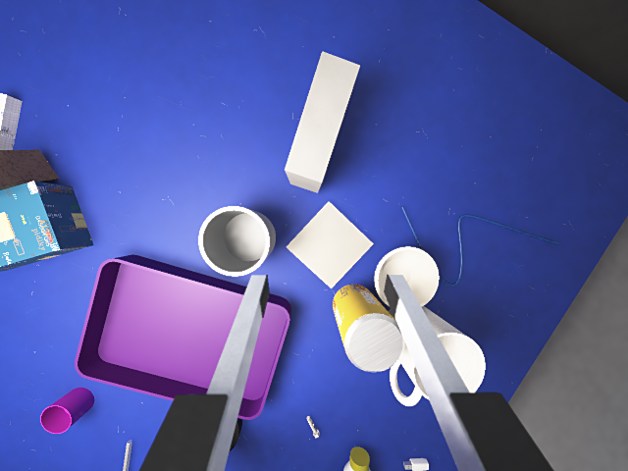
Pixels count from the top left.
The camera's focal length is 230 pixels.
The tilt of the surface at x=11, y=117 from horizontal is 90°.
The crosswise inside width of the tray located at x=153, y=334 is 0.17 m.
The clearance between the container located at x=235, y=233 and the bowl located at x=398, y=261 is 0.15 m.
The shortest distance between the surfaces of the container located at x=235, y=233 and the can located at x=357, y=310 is 0.12 m.
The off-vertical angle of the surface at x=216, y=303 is 90°.
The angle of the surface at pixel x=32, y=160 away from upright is 0°.
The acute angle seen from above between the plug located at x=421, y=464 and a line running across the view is 1°.
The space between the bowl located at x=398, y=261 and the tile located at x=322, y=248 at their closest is 0.03 m.
